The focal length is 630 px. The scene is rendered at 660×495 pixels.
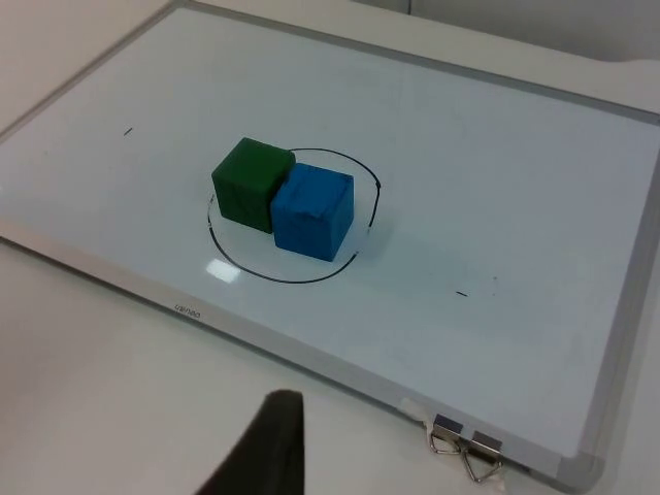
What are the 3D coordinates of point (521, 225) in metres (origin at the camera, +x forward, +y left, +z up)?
(0.504, -0.153, 0.032)

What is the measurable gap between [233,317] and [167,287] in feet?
0.201

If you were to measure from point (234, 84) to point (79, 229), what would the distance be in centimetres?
22.7

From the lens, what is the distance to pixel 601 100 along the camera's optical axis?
60.5 centimetres

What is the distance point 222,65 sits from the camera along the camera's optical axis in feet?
2.203

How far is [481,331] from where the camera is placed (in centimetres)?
44.1

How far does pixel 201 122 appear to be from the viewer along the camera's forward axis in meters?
0.610

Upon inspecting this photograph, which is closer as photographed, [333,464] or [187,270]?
[333,464]

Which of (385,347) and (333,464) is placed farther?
(385,347)

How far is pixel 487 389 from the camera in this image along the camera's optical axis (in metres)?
0.412

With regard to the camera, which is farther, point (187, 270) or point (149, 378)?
point (187, 270)

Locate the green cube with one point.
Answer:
(250, 184)

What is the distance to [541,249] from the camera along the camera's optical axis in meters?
0.487

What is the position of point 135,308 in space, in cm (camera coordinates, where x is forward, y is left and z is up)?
(47.1, 14.4, -3.2)

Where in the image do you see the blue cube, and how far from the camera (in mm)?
(312,210), 453 mm

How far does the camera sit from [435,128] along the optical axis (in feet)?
1.922

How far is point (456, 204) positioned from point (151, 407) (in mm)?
286

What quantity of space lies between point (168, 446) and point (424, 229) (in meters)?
0.252

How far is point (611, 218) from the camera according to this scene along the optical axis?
505mm
